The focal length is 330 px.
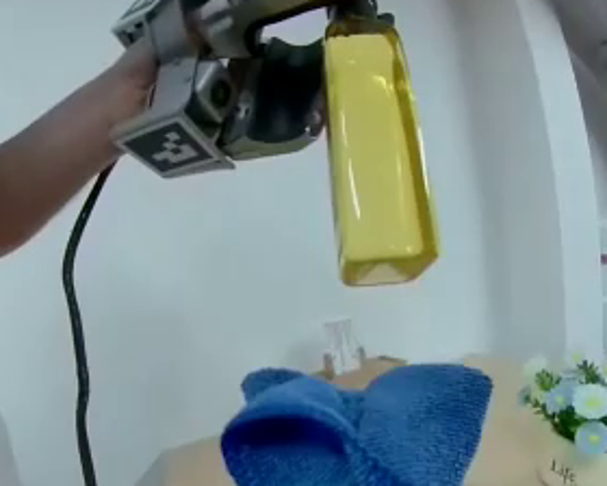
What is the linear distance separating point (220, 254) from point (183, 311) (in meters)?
0.147

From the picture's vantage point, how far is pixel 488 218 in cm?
117.6

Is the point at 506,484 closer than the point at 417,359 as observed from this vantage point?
Yes

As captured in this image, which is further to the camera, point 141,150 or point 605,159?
point 605,159

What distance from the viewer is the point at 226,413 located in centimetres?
66.8

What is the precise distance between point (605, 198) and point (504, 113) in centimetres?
175.4

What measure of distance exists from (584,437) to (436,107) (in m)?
1.182

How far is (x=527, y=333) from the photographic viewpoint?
104.3cm

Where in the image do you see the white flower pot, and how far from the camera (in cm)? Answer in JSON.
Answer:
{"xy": [592, 476], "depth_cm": 20.1}

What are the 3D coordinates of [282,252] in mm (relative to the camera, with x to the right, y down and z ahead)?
(-50, 23, 814)

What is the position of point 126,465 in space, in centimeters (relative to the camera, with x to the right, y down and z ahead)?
(-39.2, 42.1, 55.8)

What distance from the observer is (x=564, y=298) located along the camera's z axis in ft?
3.096

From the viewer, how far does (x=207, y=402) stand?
658 millimetres

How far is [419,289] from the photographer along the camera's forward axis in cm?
97.5

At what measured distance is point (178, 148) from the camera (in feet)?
0.715

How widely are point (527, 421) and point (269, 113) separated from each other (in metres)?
0.618

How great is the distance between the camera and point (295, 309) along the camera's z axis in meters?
0.796

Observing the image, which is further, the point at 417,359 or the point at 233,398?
the point at 417,359
